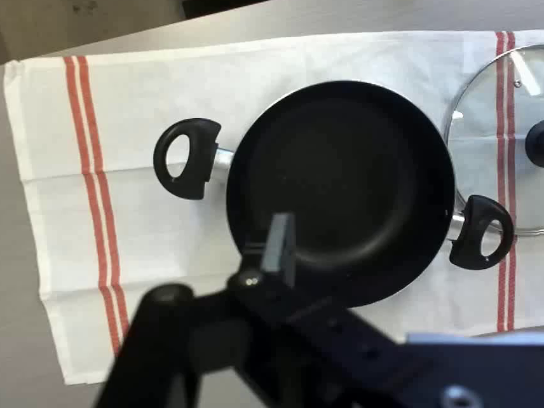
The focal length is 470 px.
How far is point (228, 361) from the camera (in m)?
0.12
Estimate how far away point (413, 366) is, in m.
0.08
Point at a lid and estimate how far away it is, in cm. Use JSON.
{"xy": [536, 117], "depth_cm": 60.9}
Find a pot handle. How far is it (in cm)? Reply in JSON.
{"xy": [200, 129], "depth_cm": 47.6}
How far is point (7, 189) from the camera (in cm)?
55.3
